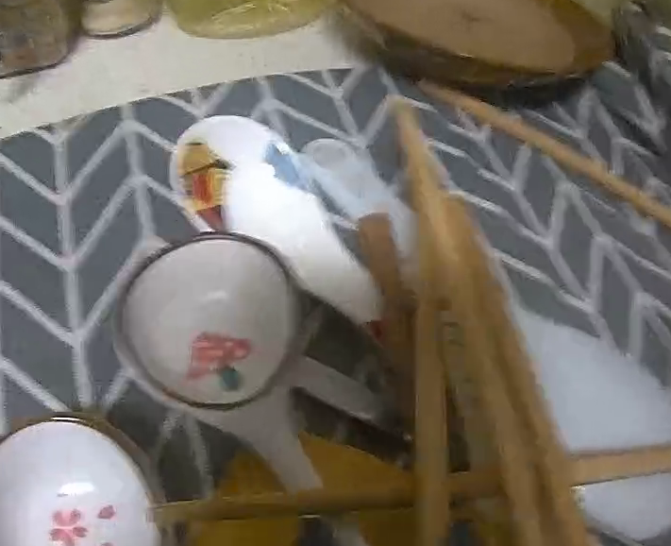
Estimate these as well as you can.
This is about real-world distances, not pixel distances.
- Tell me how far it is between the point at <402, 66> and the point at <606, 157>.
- 10.2 cm.
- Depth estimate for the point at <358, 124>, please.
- 23.1 cm.
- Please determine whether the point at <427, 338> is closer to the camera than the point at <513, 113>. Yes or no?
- Yes.
